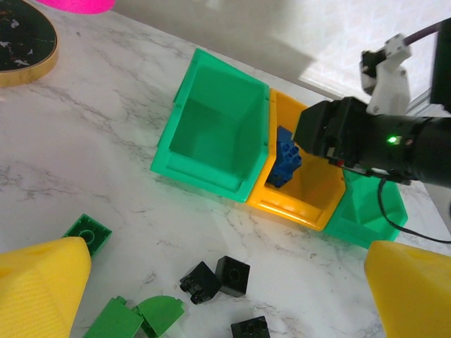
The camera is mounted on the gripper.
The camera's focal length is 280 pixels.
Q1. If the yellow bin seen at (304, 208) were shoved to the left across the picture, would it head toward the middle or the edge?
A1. the middle

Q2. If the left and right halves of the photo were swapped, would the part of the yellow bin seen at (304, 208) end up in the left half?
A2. yes

